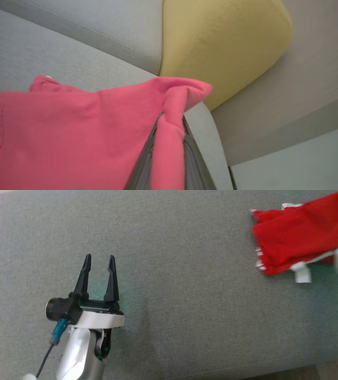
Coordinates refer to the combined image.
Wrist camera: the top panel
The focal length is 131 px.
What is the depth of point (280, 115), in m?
0.40
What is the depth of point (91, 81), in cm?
23.1
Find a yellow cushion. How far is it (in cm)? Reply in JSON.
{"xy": [211, 39], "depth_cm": 36.4}
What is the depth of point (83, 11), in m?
0.38
